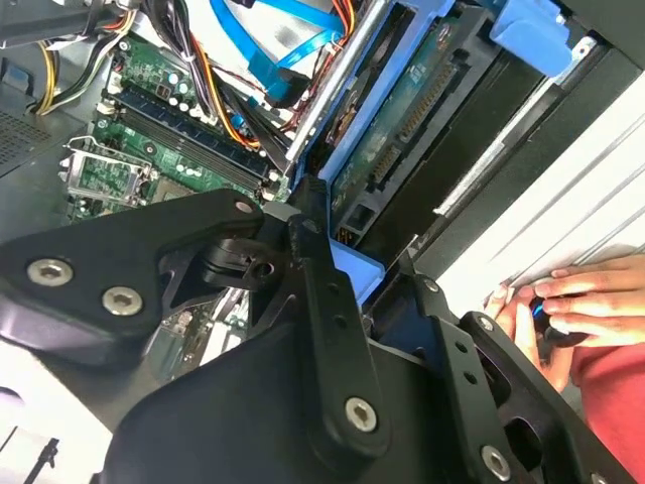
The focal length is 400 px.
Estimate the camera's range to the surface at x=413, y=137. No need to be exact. 5 inches
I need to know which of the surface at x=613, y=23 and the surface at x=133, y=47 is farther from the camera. the surface at x=133, y=47
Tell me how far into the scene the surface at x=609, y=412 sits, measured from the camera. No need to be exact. 24 inches
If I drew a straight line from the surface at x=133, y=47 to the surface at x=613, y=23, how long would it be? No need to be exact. 12 inches
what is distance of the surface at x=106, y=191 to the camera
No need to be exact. 15 inches
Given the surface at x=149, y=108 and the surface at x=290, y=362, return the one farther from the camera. the surface at x=149, y=108
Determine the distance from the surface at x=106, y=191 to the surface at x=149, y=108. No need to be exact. 4 inches
